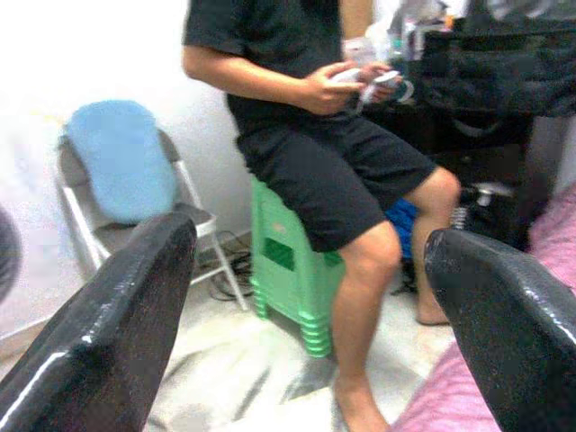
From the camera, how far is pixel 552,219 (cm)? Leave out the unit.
105.8
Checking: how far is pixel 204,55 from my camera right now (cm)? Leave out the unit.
81.8
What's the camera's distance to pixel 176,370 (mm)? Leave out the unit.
1135
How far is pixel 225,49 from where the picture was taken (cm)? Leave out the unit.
80.6
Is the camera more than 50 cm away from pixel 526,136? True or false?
True.
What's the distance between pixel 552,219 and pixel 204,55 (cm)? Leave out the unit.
104.9
